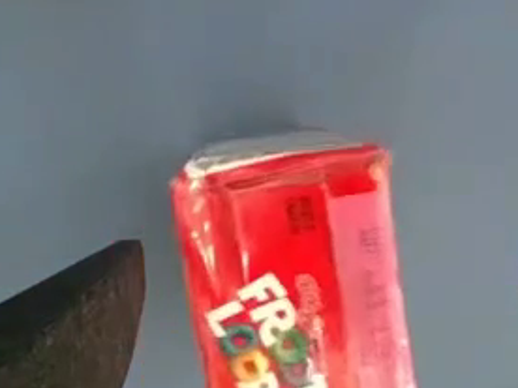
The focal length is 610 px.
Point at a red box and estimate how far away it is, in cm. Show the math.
Location: (280, 197)
Edges: (196, 331), (401, 298)
Size in pixels = √((401 - 196)² + (331 - 298)²) = 208 px
Real size ≈ 4.1 cm
Depth = focal length × real size / size in pixels = 610 × 4.1 / 208 = 12.0 cm
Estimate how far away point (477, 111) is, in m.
0.250
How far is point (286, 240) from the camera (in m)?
0.119
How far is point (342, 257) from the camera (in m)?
0.120
